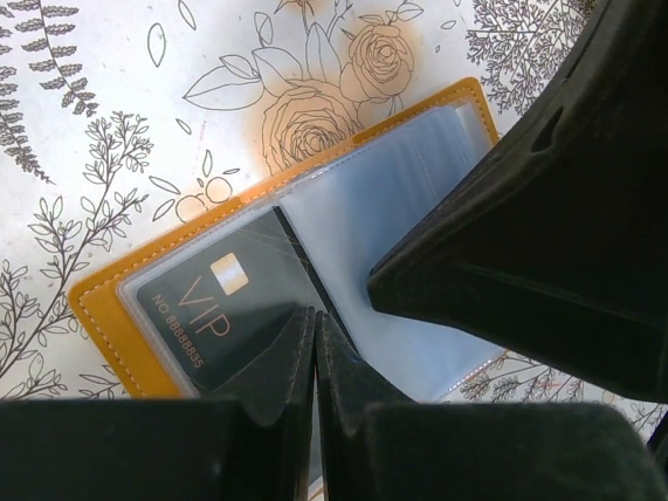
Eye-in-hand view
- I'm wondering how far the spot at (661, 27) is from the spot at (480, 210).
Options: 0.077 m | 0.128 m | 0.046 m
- 0.046 m
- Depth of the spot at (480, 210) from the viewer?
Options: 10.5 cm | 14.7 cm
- 10.5 cm
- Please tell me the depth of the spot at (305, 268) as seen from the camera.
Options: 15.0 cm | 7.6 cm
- 15.0 cm
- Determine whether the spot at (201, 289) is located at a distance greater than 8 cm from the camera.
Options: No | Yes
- Yes
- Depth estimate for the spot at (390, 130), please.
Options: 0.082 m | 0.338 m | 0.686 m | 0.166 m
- 0.166 m
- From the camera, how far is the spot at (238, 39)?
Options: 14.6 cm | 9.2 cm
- 14.6 cm
